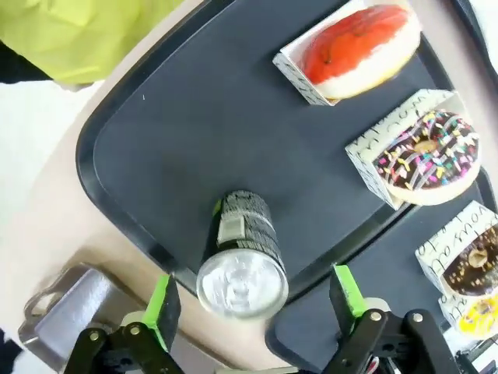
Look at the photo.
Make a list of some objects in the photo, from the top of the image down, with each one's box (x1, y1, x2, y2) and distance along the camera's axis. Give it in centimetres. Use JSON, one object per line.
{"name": "black serving tray", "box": [76, 0, 452, 300], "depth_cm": 23.1}
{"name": "red glazed donut", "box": [301, 5, 420, 99], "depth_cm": 13.5}
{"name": "white paper donut box", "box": [345, 90, 459, 210], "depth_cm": 21.6}
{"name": "chocolate sprinkle donut", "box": [374, 111, 479, 190], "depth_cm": 16.9}
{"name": "black serving tray", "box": [265, 171, 498, 372], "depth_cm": 31.7}
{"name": "metal container", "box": [197, 191, 288, 319], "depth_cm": 14.8}
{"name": "white paper donut box", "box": [416, 201, 498, 296], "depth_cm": 25.9}
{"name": "chocolate sprinkle donut", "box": [444, 225, 498, 296], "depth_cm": 22.3}
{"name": "metal container", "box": [18, 263, 146, 372], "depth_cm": 28.9}

